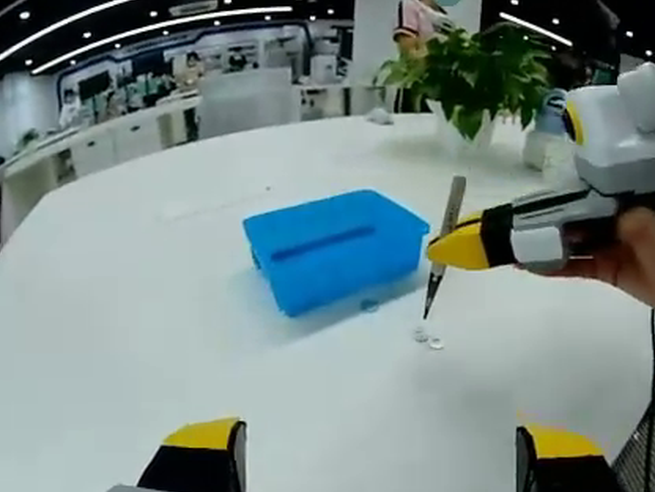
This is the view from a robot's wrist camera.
**Question:** does point [281, 13] exceed 300 cm in distance from the camera
Return JSON.
**Answer:** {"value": true}

**Question:** In terms of distance to the camera, which is greater: point [334, 215] or point [372, 421]? Return JSON.
**Answer:** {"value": "point [334, 215]"}

**Question:** If you measured straight from point [334, 478] to point [595, 393] with a ruler, what would you get? Report lengths in cm. Return JSON.
**Answer:** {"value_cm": 22.0}

**Question:** Can you tell how far point [595, 393] is from the camera? Report lengths in cm. Return JSON.
**Answer:** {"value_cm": 18.6}

**Question:** If I drew a straight line from point [372, 421] to point [281, 13], how long would it be? Report lengths in cm. Return JSON.
**Answer:** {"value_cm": 581.3}

